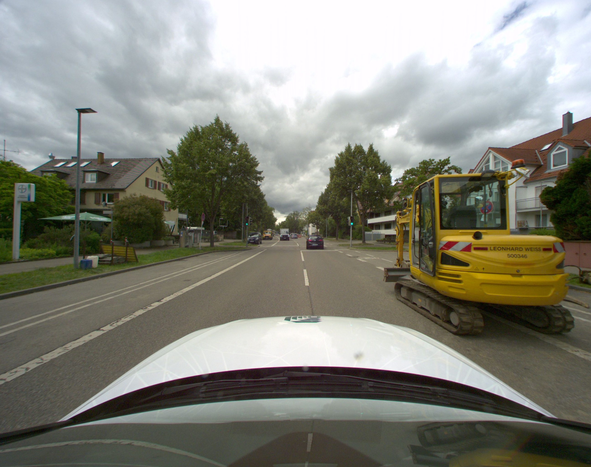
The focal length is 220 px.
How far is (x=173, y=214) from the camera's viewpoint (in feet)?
116

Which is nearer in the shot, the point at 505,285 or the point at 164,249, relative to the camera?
the point at 505,285

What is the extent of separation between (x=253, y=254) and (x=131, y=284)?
9.84 meters

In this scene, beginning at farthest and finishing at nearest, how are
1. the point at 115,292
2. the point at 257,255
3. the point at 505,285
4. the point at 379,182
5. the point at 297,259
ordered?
the point at 379,182, the point at 257,255, the point at 297,259, the point at 115,292, the point at 505,285

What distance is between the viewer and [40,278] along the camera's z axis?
269 inches

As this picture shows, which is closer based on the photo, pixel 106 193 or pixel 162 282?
pixel 162 282

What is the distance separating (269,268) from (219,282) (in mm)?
2921

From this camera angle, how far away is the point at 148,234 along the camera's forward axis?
1827 cm

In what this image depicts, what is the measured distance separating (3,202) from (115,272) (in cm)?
2076

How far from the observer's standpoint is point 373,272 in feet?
28.6

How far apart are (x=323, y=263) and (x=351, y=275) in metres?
3.36

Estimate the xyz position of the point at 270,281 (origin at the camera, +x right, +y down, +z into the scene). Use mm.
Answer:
(-926, 1566, 7137)

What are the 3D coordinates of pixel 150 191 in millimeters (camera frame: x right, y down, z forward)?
(-20440, -5550, 30356)

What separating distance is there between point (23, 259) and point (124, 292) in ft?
30.2

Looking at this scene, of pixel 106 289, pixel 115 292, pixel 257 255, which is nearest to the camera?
pixel 115 292

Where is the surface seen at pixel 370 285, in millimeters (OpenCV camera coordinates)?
(2100, 1548, 6523)

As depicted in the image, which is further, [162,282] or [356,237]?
[356,237]

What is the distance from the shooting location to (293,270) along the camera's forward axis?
914 cm

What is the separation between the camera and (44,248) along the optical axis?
11.5 m

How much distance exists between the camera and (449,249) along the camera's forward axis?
3.36m

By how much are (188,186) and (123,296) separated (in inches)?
508

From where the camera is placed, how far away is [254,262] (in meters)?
12.0

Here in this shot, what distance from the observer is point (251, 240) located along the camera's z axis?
3060 centimetres
